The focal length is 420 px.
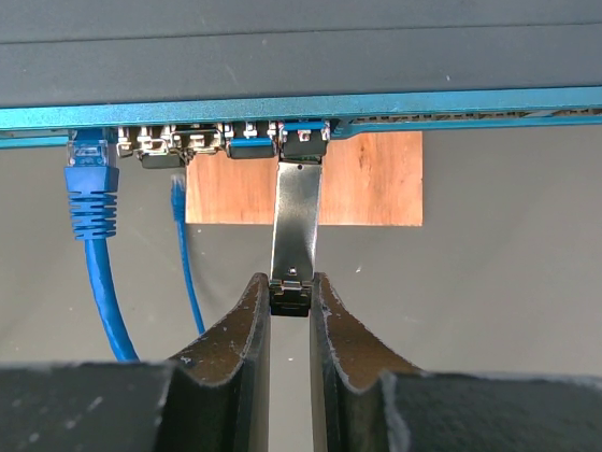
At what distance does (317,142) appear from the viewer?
4.52 inches

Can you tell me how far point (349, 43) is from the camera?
4.05 inches

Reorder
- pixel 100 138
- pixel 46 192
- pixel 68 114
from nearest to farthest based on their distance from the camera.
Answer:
1. pixel 68 114
2. pixel 100 138
3. pixel 46 192

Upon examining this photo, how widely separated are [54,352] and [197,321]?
0.442 ft

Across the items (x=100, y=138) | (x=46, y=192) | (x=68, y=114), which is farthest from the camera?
(x=46, y=192)

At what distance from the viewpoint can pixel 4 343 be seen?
38.6 cm

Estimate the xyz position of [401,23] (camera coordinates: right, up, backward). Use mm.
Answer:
(25, 50, -104)

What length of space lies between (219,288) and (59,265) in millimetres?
150

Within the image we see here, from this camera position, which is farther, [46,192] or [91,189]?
[46,192]

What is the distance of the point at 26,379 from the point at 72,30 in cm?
9.6

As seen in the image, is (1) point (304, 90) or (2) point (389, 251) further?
(2) point (389, 251)

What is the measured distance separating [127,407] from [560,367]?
48.7 centimetres

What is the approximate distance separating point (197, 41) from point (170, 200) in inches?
12.23

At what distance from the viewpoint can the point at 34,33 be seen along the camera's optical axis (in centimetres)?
10.0

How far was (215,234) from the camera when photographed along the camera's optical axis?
0.398m

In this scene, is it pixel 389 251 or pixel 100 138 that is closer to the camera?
pixel 100 138

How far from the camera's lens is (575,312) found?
417 millimetres

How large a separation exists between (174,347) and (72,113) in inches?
13.05

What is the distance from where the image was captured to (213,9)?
102 mm

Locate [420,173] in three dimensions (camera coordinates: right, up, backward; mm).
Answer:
(115, 50, -403)

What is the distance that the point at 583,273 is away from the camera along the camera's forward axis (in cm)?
41.9

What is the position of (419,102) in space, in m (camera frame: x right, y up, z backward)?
(0.030, 0.031, -0.104)

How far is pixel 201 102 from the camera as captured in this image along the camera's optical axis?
10.2 centimetres
